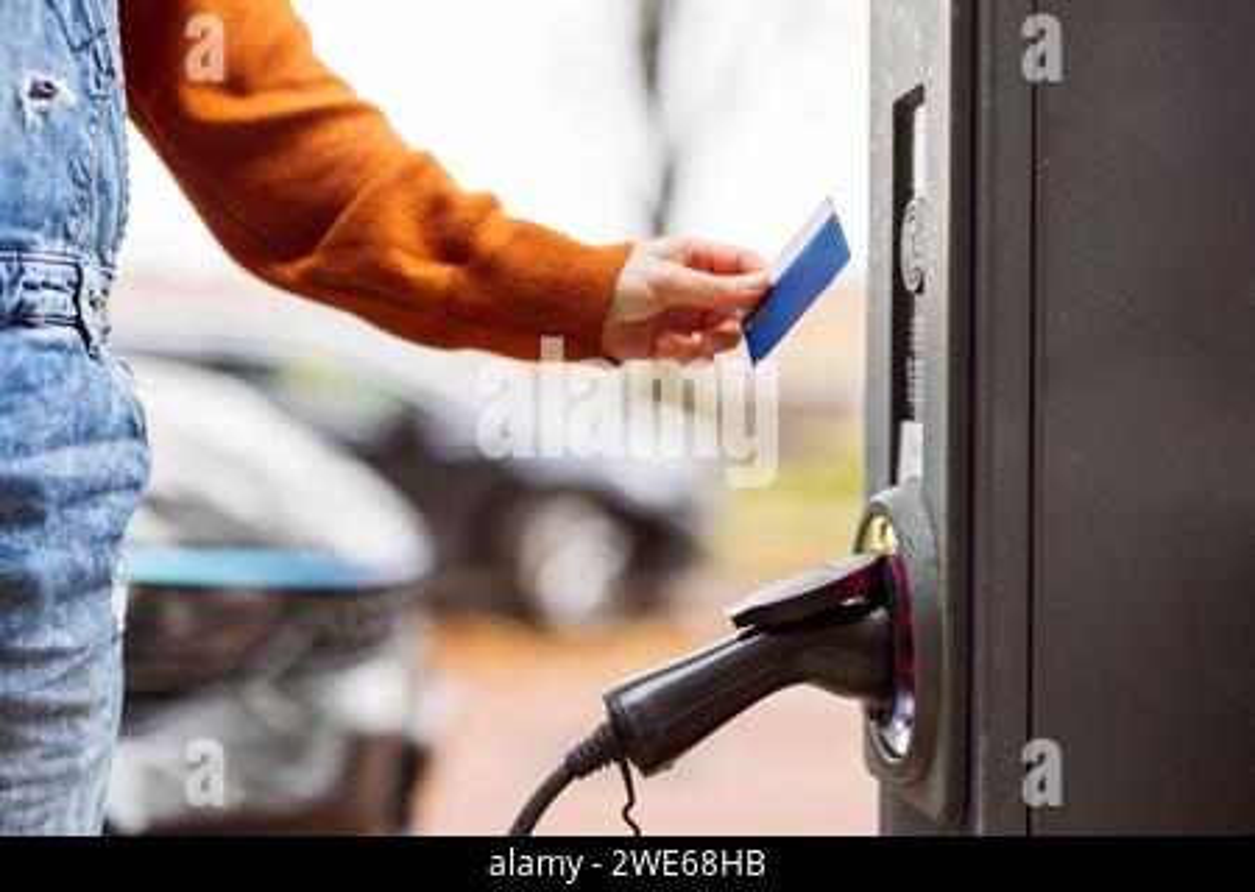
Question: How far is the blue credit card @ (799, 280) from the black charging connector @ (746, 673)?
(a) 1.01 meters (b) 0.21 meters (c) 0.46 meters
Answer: (b) 0.21 meters

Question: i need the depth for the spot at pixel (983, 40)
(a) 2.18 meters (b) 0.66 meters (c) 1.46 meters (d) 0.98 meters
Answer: (c) 1.46 meters

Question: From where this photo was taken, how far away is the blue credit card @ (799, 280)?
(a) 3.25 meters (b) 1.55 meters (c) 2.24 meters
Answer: (b) 1.55 meters

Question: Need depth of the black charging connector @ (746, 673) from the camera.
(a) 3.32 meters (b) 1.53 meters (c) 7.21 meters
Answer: (b) 1.53 meters

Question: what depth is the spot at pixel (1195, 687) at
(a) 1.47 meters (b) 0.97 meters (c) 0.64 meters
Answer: (a) 1.47 meters

